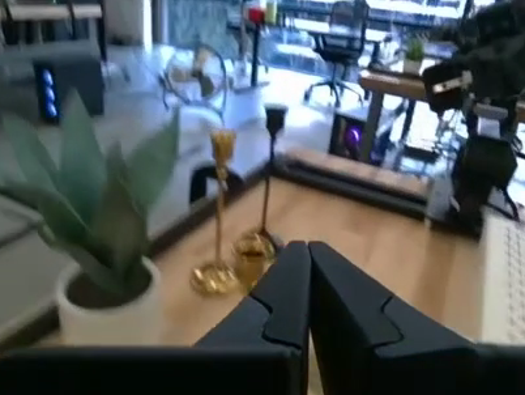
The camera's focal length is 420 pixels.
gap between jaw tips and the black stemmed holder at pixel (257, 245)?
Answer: roughly 0.236 m
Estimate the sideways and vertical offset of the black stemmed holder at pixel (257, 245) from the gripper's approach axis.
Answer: left 0.021 m, then down 0.104 m
